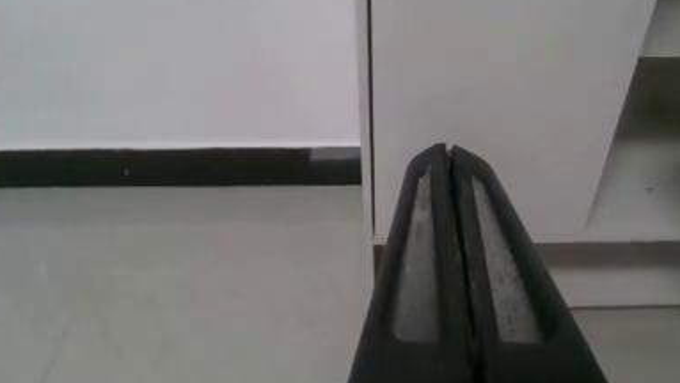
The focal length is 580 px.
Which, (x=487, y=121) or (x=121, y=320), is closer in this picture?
(x=487, y=121)

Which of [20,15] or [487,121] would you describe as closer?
[487,121]

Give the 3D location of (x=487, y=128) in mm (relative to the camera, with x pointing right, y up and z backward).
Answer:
(157, 67, -603)

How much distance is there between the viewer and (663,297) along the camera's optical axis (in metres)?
0.82

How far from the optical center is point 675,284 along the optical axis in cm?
82.1

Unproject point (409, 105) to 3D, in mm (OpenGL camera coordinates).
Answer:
(71, 88, -587)

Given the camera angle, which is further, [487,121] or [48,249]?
[48,249]

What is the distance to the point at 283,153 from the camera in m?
0.97

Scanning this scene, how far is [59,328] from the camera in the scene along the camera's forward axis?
82.9 cm

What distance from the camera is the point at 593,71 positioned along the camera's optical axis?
557 millimetres

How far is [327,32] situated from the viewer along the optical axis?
845 mm

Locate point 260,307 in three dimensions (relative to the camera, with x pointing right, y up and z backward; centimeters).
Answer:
(-11.3, -16.6, -83.5)

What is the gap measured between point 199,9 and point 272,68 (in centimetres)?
13.0

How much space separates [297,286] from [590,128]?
471 mm

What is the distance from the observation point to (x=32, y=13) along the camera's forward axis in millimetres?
854

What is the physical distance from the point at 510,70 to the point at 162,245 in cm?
61.2

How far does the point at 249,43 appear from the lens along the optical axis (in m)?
0.86

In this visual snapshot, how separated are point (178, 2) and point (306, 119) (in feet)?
0.83

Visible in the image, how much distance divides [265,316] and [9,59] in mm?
541

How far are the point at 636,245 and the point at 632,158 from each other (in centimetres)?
13.7

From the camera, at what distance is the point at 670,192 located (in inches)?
30.01
